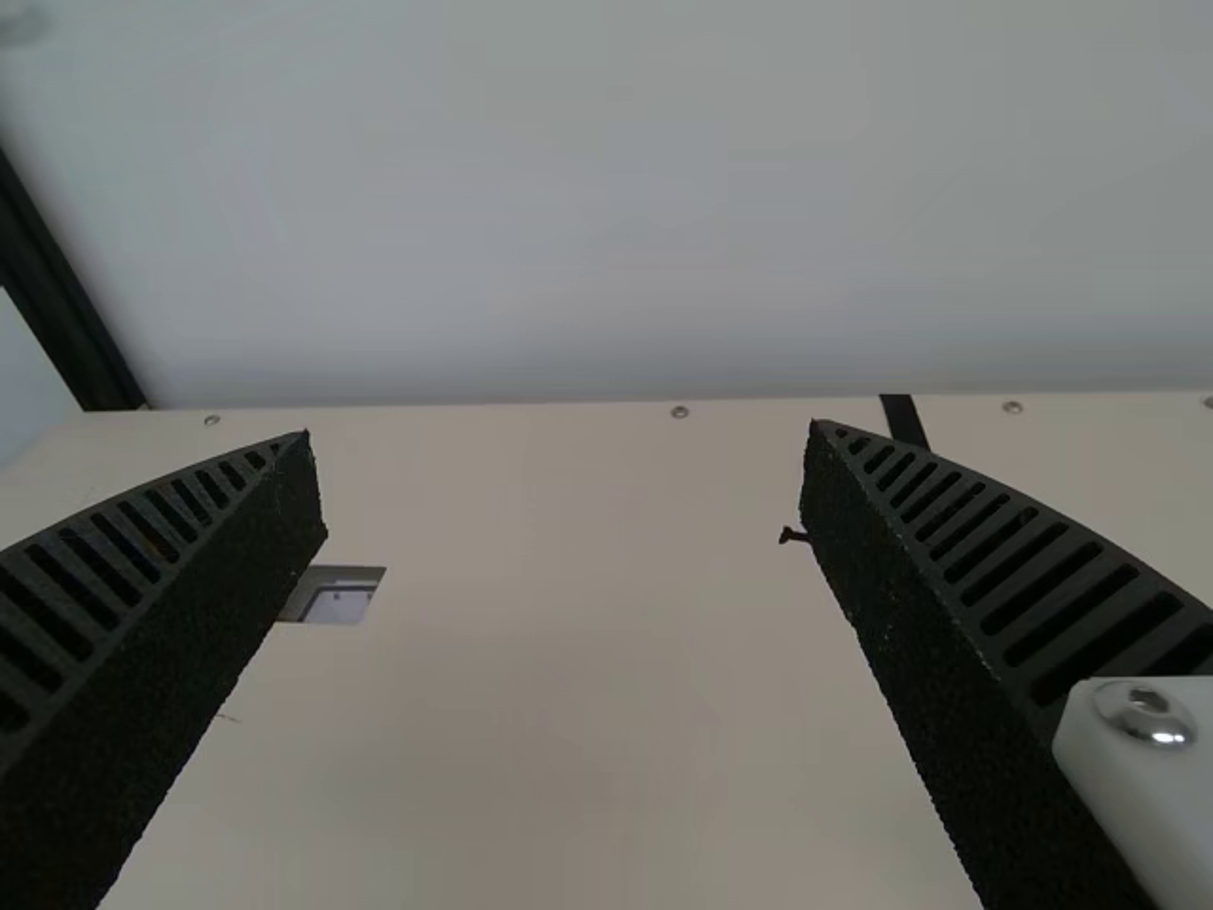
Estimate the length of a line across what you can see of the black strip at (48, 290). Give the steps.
Physical size ≈ 5.9 cm
Endpoints: (19, 308), (74, 276)
Size in the image = √((74 - 19)² + (308 - 276)²) = 64 px
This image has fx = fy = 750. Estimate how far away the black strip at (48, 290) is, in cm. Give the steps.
Depth = focal length · physical size / size in the image = 750 · 5.9 / 64 = 69.1 cm
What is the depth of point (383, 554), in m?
0.534
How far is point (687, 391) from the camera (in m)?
0.698
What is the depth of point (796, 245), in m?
0.613
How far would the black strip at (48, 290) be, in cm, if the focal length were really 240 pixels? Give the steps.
Depth = focal length · physical size / size in the image = 240 · 5.9 / 64 = 22.1 cm
